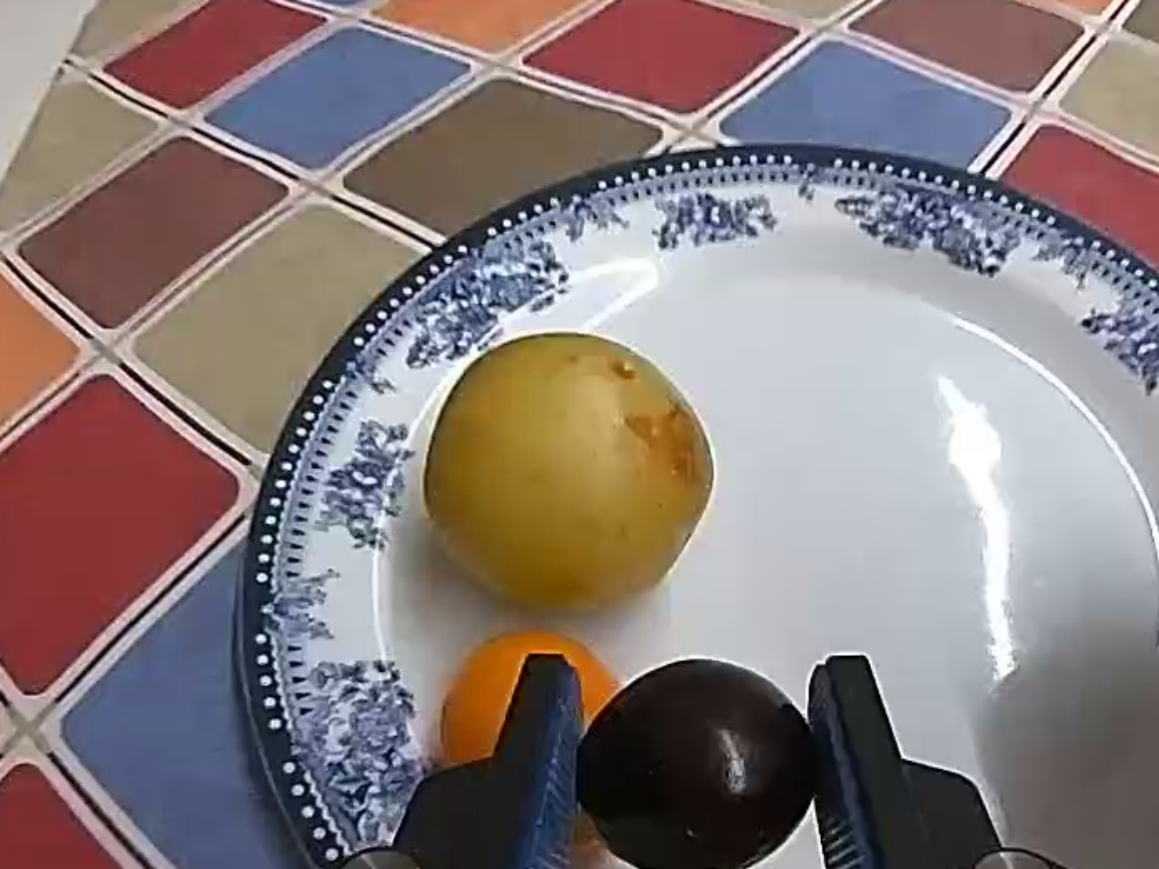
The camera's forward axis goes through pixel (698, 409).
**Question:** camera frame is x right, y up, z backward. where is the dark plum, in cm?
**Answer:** [0.1, -3.5, -10.1]

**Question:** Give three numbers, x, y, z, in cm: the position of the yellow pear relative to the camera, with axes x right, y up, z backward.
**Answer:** [-1.9, -1.0, -15.8]

